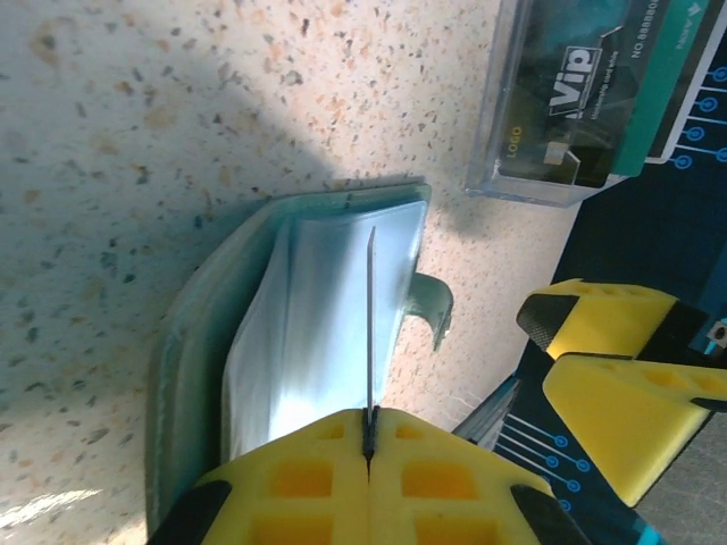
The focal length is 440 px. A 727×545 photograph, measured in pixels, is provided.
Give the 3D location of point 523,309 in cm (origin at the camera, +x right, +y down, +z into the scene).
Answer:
(7.3, 1.7, 20.1)

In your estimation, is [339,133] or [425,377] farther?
[425,377]

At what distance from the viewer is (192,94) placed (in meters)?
0.088

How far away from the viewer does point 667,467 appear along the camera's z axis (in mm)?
120

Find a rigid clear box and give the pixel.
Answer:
(504,102)

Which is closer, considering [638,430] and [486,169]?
[638,430]

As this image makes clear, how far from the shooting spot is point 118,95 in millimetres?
77

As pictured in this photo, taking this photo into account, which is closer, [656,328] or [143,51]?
[143,51]

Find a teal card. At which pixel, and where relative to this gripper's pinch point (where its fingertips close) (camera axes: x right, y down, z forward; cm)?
(667, 90), offset (15.2, -12.6, 12.7)

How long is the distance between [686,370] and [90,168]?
16.3 centimetres

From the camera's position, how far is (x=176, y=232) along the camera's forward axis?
9.6cm

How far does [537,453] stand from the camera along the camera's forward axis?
67.8cm

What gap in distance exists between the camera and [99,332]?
89mm

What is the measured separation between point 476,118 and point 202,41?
0.149 metres

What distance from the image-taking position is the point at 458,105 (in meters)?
0.185

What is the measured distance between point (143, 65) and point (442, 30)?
11.2 cm

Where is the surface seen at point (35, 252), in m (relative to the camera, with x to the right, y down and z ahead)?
(-0.056, -0.003, 0.075)

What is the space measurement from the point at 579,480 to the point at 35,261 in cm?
74.9

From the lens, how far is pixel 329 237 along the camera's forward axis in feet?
0.417
